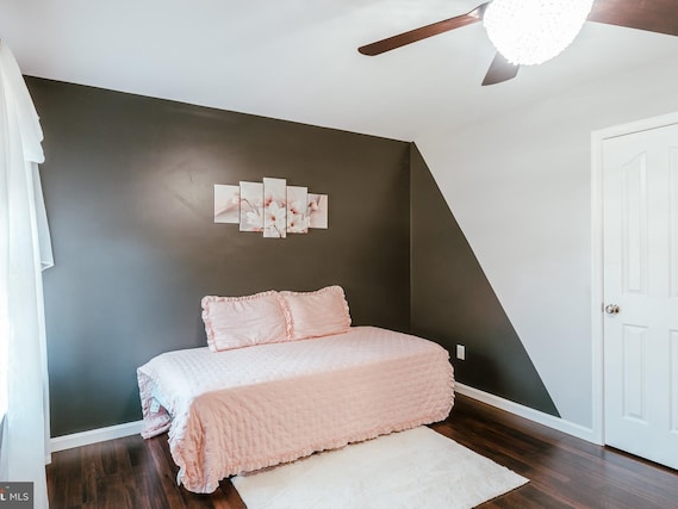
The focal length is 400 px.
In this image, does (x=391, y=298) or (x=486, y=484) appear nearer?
(x=486, y=484)

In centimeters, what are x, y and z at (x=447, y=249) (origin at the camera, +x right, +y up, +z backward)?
(105, 5, -391)

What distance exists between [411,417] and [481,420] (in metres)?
0.66

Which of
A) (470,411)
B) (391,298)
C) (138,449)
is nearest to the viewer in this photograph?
(138,449)

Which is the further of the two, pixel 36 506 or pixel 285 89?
pixel 285 89

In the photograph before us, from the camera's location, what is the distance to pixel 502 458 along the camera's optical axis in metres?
2.54

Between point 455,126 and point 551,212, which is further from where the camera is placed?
point 455,126

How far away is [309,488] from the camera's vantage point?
7.16 ft

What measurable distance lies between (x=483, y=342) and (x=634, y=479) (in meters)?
1.42

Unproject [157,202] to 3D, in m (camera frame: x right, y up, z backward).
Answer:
(-1.38, 0.40, -3.01)

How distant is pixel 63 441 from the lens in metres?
2.65

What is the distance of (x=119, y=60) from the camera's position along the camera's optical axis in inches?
93.5

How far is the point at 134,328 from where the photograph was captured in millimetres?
2922

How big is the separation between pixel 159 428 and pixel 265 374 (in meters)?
1.08

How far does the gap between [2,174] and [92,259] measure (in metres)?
1.29

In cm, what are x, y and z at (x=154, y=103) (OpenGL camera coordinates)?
(-139, 114, -298)

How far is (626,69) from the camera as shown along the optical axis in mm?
2582

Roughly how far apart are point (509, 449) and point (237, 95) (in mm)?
3120

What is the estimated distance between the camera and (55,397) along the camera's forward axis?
2656 millimetres

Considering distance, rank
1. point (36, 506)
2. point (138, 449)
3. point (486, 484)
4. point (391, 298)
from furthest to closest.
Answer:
point (391, 298), point (138, 449), point (486, 484), point (36, 506)

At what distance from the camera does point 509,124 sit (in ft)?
10.9

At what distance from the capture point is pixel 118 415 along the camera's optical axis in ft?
9.36

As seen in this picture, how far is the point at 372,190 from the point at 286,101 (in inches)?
53.4
